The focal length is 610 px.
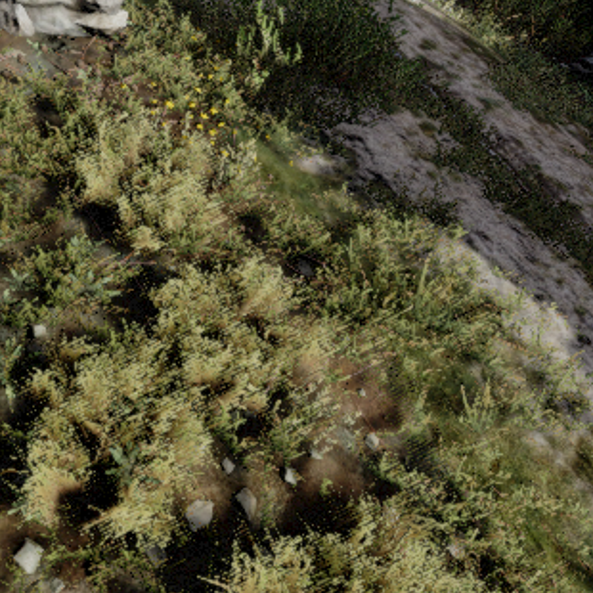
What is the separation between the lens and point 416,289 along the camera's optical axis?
351 centimetres

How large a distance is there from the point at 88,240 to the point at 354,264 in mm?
1414

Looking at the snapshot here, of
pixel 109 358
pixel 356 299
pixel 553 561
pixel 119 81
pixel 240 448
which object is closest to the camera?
pixel 109 358

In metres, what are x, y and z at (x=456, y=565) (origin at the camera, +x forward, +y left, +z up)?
(2.34, -0.58, -1.00)

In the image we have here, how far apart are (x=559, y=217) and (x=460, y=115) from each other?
1167 millimetres

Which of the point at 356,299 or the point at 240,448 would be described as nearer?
the point at 240,448

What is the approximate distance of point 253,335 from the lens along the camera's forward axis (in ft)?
9.13

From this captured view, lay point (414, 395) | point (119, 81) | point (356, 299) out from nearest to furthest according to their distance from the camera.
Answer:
point (414, 395)
point (356, 299)
point (119, 81)

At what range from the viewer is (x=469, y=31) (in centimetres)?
700

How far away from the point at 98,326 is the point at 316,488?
1.12 metres

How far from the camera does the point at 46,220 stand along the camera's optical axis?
2.81 metres

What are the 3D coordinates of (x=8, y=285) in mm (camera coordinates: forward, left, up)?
(2524, 1241, 45)

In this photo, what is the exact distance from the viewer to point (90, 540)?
2.02 metres

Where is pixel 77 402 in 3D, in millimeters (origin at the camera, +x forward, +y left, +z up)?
(2165, 804, -386)

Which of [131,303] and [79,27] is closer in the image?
[131,303]

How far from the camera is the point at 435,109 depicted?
17.2 feet

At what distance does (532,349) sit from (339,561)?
5.89 feet

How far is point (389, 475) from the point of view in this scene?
261 cm

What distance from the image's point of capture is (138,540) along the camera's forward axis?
1.96 m

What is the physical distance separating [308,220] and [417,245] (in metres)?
0.67

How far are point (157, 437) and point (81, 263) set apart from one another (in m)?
0.84

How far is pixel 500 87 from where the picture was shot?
5963mm

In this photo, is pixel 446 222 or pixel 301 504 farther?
pixel 446 222
